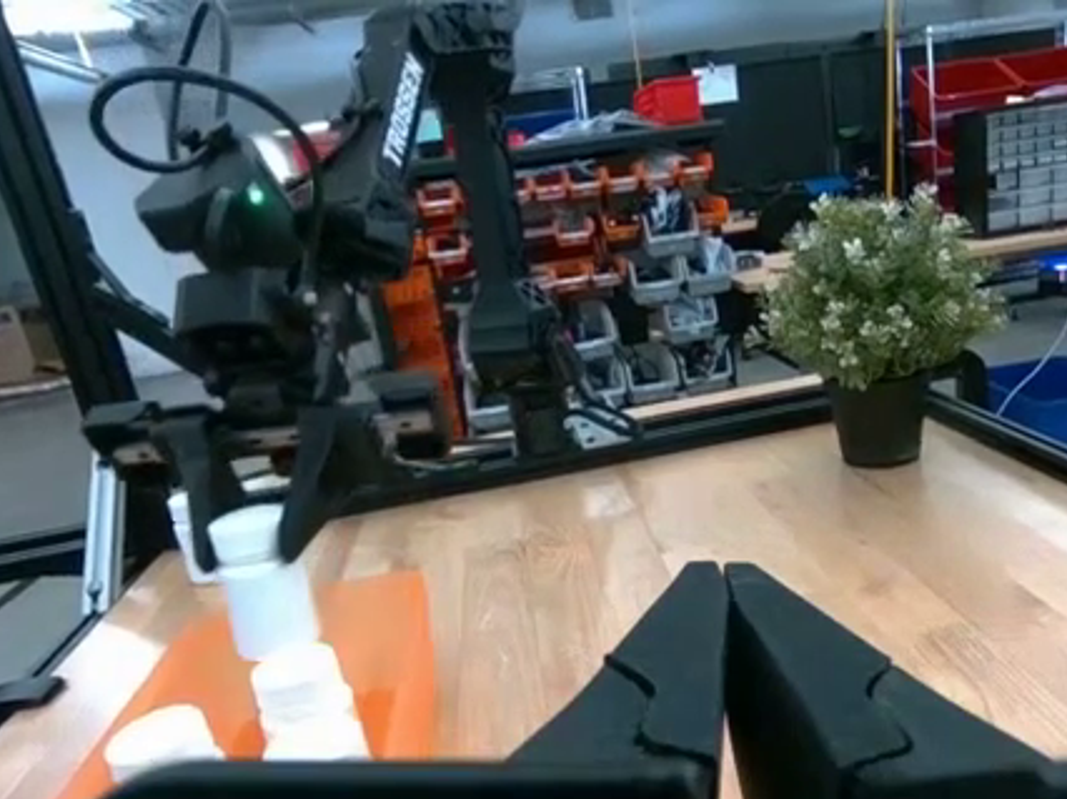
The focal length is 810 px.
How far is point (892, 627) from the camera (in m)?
0.473
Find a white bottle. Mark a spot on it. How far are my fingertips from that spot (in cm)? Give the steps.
Where the fingertips would meet: at (720, 595), depth ≈ 10.9 cm
White bottle: at (264, 584), depth ≈ 38.7 cm
Ahead = object depth - fingertip depth = 38.7 - 10.9 = 27.8 cm
Right of the fingertips ≈ -19.2 cm
Down from the fingertips ≈ 4.3 cm
Total distance = √(ahead² + right² + down²) = √(27.8² + (-19.2)² + 4.3²) = 34.1 cm
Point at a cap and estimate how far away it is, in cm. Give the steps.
Position in the image: (241, 529)
Edge pixels: (211, 538), (276, 532)
Apparent size = √((276 - 211)² + (538 - 532)²) = 65 px
True size ≈ 3.0 cm
Depth = focal length × true size / apparent size = 810 × 3.0 / 65 = 37.4 cm
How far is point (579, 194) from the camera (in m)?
2.517
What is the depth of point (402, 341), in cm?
325.4
